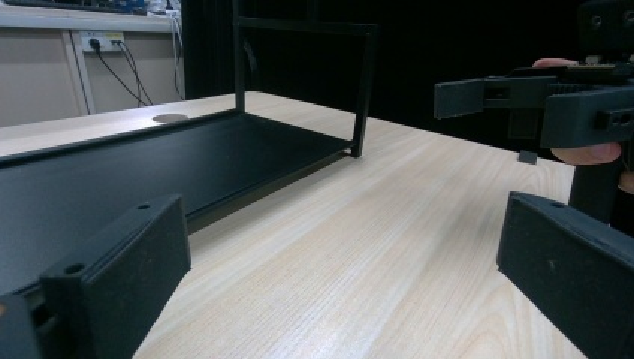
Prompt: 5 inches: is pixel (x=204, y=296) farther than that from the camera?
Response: yes

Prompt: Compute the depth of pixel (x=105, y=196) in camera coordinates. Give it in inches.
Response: 9.6 inches

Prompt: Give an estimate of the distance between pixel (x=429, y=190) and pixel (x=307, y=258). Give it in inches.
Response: 6.1 inches

